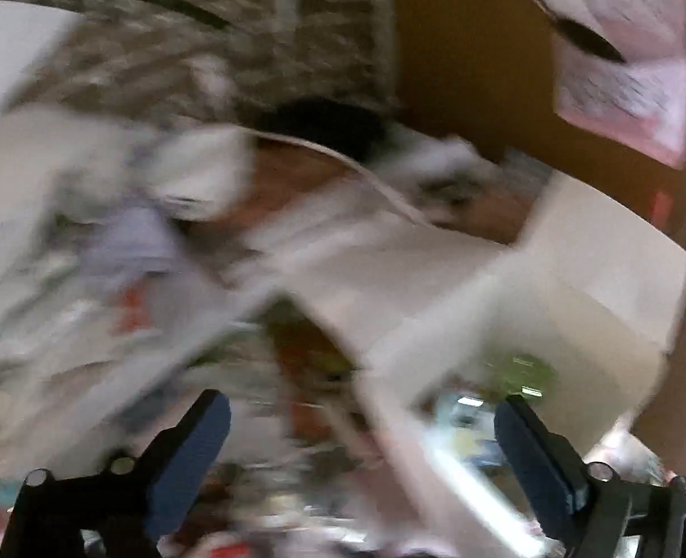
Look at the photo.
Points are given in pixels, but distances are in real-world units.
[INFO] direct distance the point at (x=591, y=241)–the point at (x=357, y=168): 227 millimetres
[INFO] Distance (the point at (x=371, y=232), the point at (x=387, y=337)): 153 millimetres
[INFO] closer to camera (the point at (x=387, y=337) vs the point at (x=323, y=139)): the point at (x=387, y=337)
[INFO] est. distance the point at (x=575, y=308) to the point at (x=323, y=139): 323 millimetres
